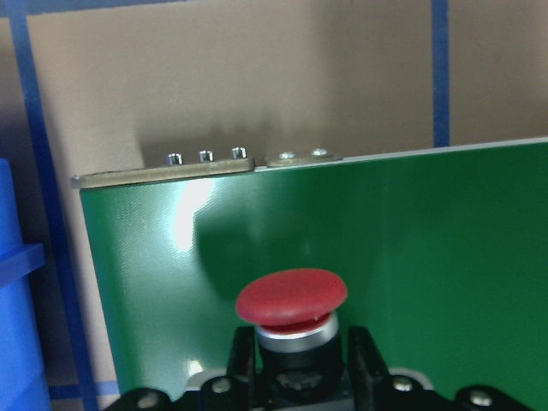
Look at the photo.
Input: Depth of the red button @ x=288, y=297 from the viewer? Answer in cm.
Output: 14.5 cm
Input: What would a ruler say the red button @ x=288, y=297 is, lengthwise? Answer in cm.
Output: 4.2 cm
